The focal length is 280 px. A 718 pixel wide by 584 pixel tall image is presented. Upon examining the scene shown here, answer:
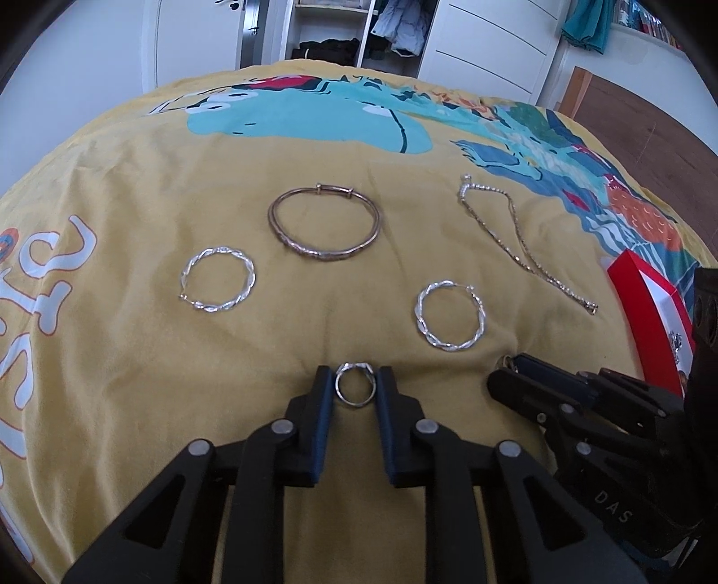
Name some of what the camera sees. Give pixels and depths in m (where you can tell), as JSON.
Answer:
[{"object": "raised setting", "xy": [354, 367], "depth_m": 0.111}, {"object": "yellow printed bedspread", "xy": [135, 360], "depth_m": 0.088}, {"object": "thin gold chain", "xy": [516, 234]}, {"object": "red-rimmed jewelry tray", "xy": [646, 306]}, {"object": "rose-gold bangle", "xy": [326, 228]}]

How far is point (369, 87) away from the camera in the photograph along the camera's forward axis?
443mm

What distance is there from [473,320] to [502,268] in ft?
0.190

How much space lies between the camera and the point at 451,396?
10.9 cm

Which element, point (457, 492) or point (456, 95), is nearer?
point (457, 492)

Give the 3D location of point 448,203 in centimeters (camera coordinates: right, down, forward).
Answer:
(7.3, -7.9, 20.0)

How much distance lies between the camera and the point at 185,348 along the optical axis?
0.099 metres

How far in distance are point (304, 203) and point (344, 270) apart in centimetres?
6.1

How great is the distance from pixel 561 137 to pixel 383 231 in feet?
3.003

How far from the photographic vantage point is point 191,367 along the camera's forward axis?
3.75 inches

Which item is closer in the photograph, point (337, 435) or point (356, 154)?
point (337, 435)

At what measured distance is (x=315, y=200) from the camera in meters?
0.172

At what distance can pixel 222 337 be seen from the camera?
107 millimetres

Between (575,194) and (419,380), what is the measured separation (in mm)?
478

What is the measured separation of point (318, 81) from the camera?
419 millimetres

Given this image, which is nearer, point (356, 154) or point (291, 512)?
point (291, 512)

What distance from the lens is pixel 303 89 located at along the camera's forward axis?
15.21 inches

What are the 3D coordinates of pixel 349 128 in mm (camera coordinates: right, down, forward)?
(-7, -196, 266)
